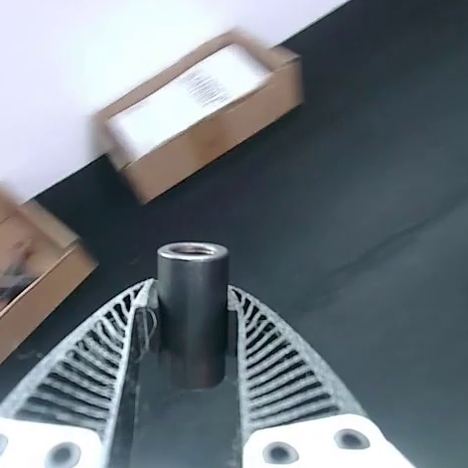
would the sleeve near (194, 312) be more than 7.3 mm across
Yes
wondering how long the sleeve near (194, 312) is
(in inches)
1.6 in
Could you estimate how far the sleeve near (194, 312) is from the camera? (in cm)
12.0 cm
